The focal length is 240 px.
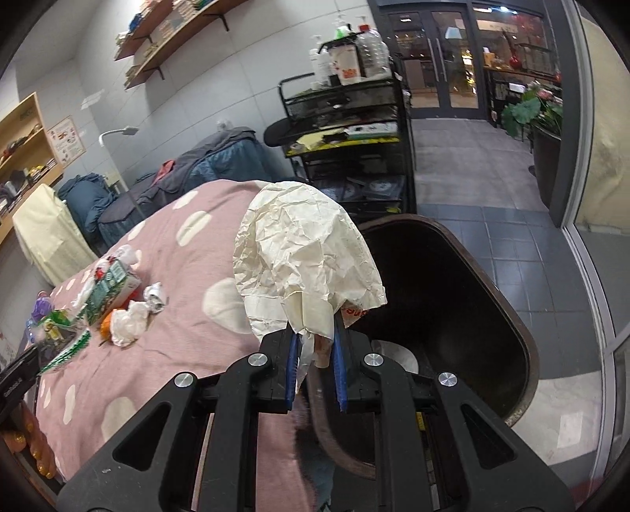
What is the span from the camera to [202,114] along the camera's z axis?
1.286 meters

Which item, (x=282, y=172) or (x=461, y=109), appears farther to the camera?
(x=461, y=109)

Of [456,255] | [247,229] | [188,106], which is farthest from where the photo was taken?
[188,106]

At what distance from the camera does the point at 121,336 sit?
0.233 meters

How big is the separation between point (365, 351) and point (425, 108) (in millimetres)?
4416

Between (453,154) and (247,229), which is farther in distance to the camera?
(453,154)

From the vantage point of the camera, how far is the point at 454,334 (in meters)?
0.308

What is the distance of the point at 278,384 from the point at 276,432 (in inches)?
4.81

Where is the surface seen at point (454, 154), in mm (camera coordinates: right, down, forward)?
(1473, -1064, 2114)

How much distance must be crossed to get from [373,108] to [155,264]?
66.1 centimetres

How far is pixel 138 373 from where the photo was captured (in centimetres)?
16.2

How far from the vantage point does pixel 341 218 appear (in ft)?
0.433

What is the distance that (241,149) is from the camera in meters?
1.070

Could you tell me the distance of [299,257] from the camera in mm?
112

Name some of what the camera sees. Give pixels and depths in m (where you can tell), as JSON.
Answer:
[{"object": "crumpled cream paper bag", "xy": [307, 268], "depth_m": 0.108}, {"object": "bin", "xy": [524, 355]}]

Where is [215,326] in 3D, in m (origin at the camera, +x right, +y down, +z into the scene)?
(-0.093, 0.066, 0.203)

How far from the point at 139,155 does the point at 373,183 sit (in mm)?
2355

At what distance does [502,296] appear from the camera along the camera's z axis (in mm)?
194
